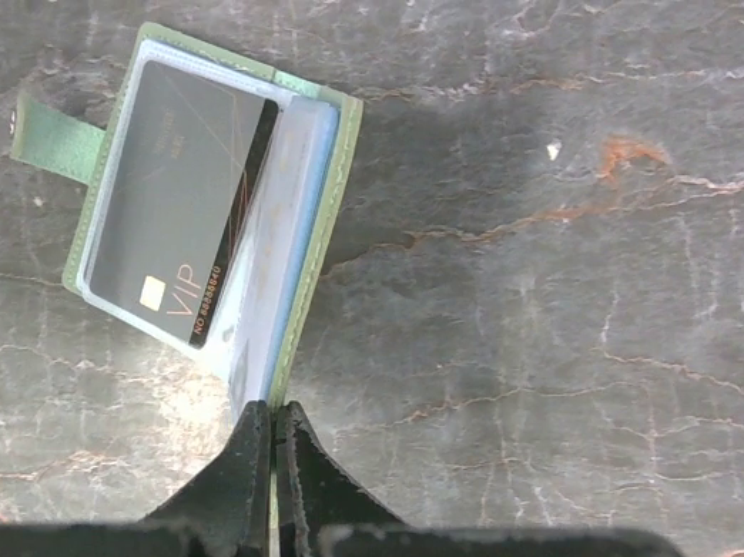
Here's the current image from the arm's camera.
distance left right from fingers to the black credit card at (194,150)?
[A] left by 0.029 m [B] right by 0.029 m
[A]
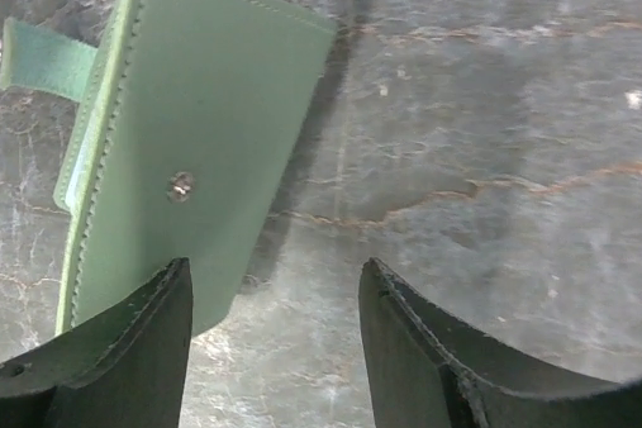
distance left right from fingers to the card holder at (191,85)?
left by 0.020 m
